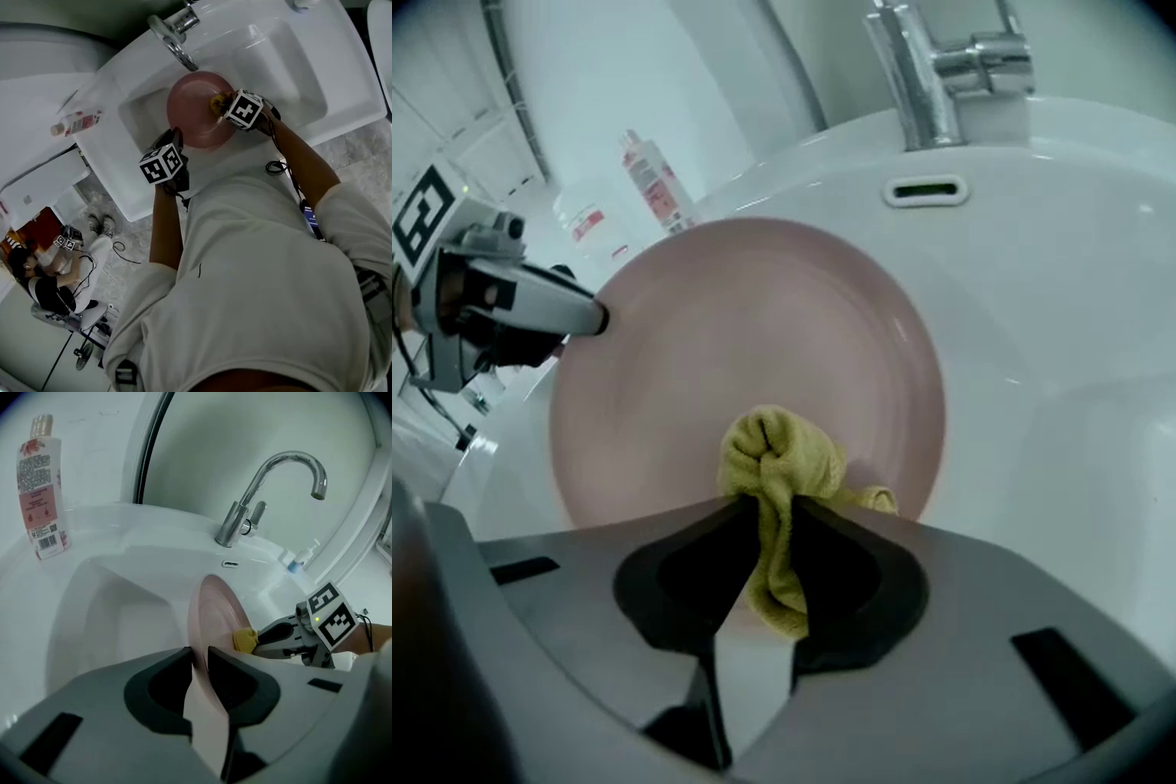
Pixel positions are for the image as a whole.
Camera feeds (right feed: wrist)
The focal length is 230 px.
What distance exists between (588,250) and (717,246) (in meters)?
1.35

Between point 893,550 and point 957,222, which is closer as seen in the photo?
point 893,550

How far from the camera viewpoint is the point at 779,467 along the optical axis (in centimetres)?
10.3

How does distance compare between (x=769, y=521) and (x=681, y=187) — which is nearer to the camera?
(x=769, y=521)

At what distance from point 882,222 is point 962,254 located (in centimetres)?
5.7

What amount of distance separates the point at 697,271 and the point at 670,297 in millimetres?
28

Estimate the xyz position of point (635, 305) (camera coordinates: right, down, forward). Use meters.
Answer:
(-0.111, -0.065, 0.149)

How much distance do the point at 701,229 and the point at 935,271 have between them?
164mm

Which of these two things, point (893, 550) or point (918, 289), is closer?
point (893, 550)

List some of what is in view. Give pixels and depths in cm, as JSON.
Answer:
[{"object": "bunched yellow cloth", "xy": [779, 450], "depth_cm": 10.8}]

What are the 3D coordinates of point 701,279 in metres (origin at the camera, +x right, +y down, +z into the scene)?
(-0.058, -0.081, 0.150)

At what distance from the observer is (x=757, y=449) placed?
0.11 m

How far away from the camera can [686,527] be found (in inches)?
2.62

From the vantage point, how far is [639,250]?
3.195 feet

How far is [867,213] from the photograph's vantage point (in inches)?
5.31

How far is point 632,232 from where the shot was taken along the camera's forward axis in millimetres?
913

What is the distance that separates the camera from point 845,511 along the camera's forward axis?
86 millimetres

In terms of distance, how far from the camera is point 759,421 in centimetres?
10.9
